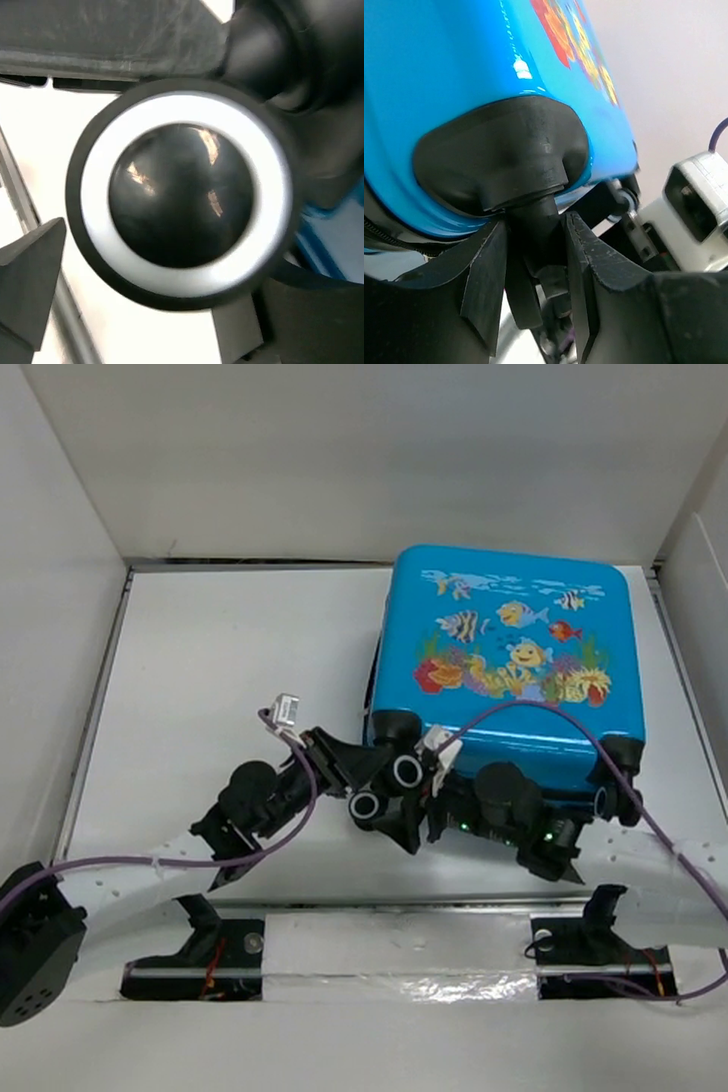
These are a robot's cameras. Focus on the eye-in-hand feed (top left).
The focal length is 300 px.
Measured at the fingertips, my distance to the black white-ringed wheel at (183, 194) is 0.083 m.
